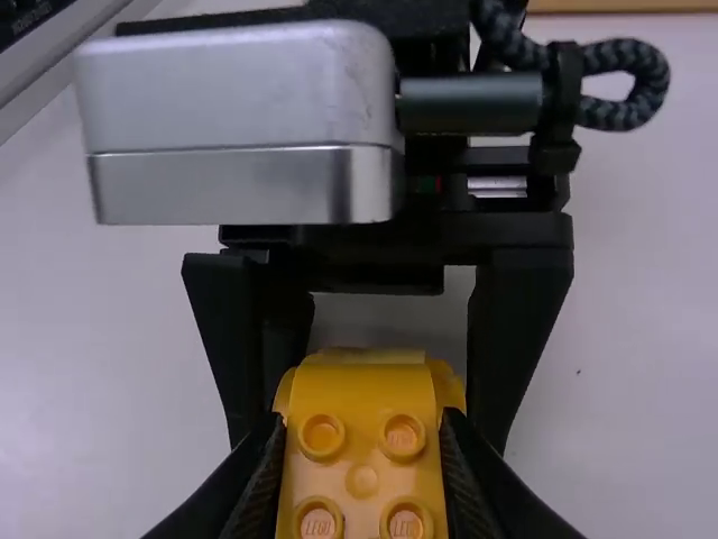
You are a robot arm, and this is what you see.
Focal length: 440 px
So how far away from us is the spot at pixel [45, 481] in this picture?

0.149 m

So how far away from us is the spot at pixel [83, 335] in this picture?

0.186 m

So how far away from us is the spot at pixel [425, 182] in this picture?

0.110 m

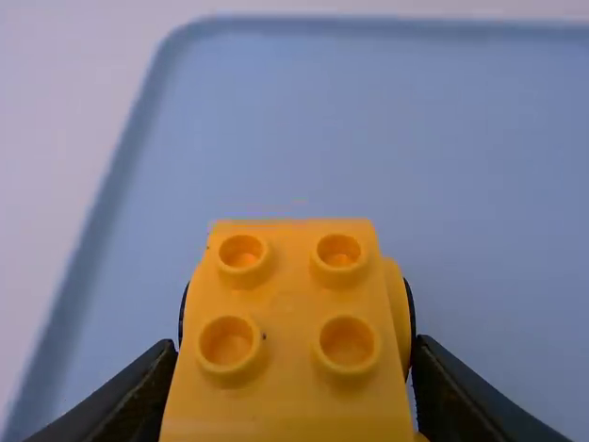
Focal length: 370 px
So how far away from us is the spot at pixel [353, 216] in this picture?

0.157 m

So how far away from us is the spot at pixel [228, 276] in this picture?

0.071 m

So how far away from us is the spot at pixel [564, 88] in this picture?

0.191 m

